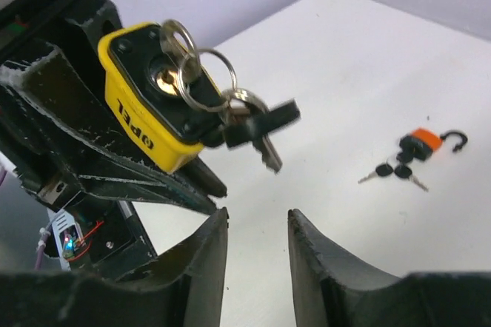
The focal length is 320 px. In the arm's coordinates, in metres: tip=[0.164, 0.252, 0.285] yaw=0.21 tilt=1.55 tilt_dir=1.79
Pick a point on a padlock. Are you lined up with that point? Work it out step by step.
Padlock: pixel (169, 129)
Going straight down, the gripper lands at: (257, 214)
Gap right in the image ≈ -0.018 m
Gap up in the image ≈ 0.002 m
Image right, in the arm's axes = (cos(yaw), sin(yaw)) = (cos(0.21), sin(0.21)) = (0.978, 0.208)
Image up, in the arm's axes = (-sin(yaw), cos(yaw)) = (-0.208, 0.978)
Move = gap right * image right + gap up * image up = -0.018 * (0.978, 0.208) + 0.002 * (-0.208, 0.978) = (-0.018, -0.002) m
Target = tip + move = (0.164, 0.252) + (-0.018, -0.002) = (0.146, 0.250) m
Distance to move = sqrt((-0.018)^2 + (-0.002)^2) = 0.018 m
Lined up (within 0.02 m)? 0.018 < 0.02, so yes
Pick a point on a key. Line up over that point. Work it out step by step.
Key: pixel (402, 172)
Going straight down, the gripper lands at: (257, 214)
Gap right in the image ≈ 0.152 m
Gap up in the image ≈ 0.213 m
Image right, in the arm's axes = (cos(yaw), sin(yaw)) = (cos(0.21), sin(0.21)) = (0.978, 0.208)
Image up, in the arm's axes = (-sin(yaw), cos(yaw)) = (-0.208, 0.978)
Move = gap right * image right + gap up * image up = 0.152 * (0.978, 0.208) + 0.213 * (-0.208, 0.978) = (0.104, 0.240) m
Target = tip + move = (0.164, 0.252) + (0.104, 0.240) = (0.268, 0.492) m
Distance to move = sqrt(0.104^2 + 0.240^2) = 0.262 m
Lined up before moving (within 0.02 m)? 0.262 >= 0.02, so no
